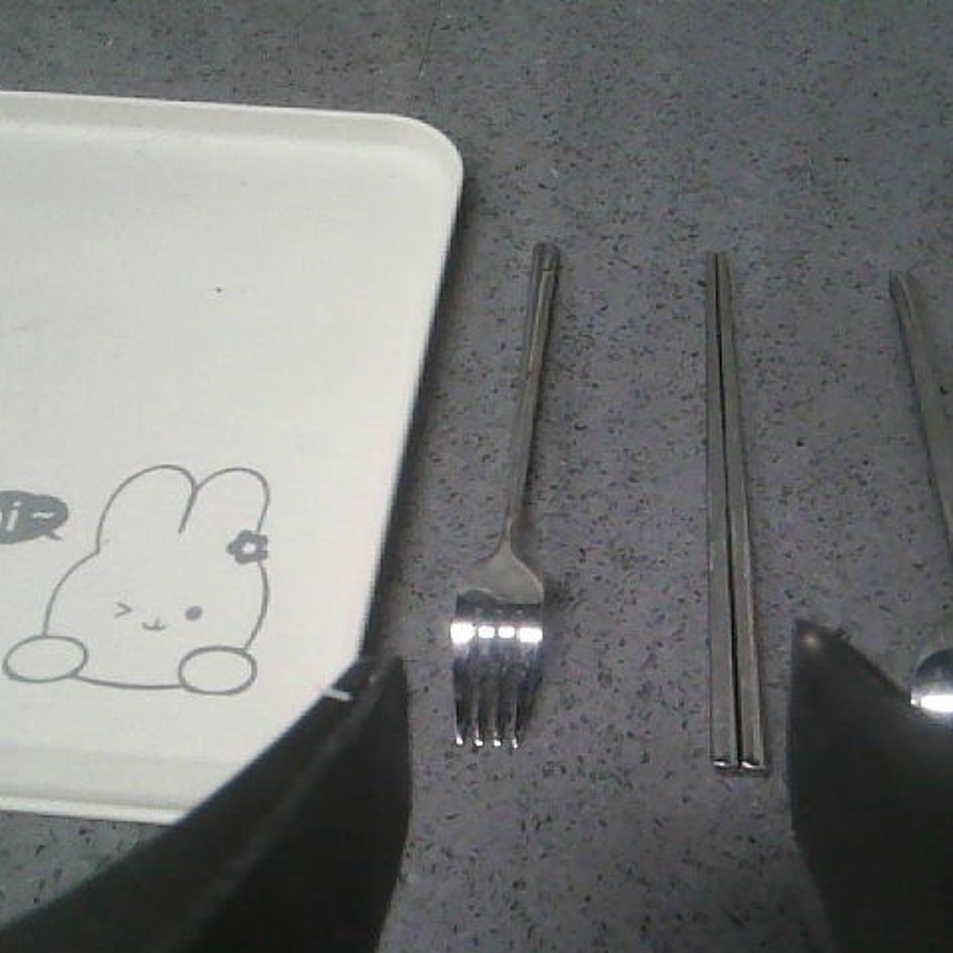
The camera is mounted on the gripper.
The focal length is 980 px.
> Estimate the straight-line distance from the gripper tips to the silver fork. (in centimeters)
That's about 16.1cm.
